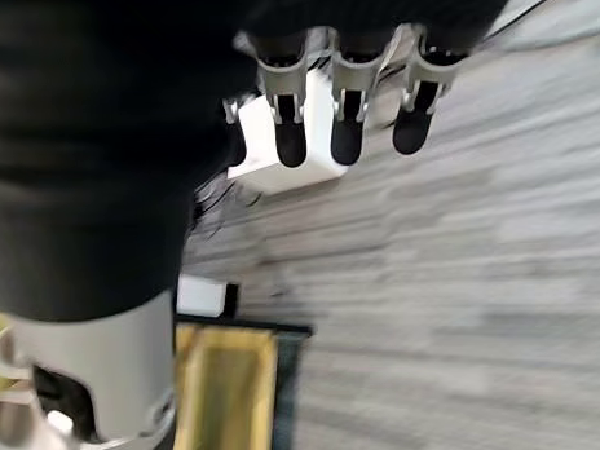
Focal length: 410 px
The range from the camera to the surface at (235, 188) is 113 cm.
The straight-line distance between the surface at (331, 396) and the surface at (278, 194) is 48 cm.
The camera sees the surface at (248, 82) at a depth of 6 cm.
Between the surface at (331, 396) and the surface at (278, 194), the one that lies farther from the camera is the surface at (278, 194).
